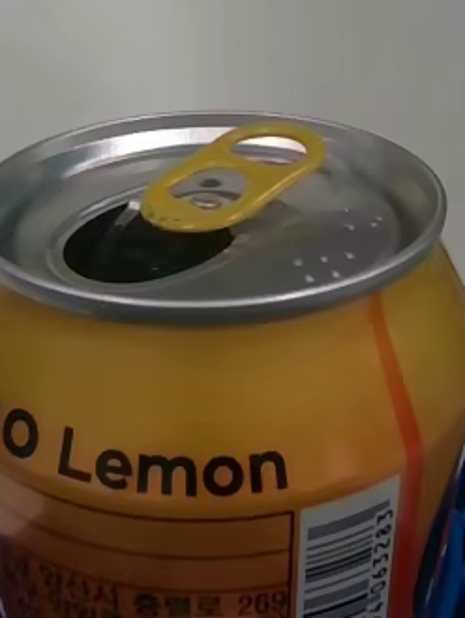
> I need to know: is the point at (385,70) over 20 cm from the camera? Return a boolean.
True
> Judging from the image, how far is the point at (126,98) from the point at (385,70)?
14.2 cm
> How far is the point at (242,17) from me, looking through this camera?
37.9 cm
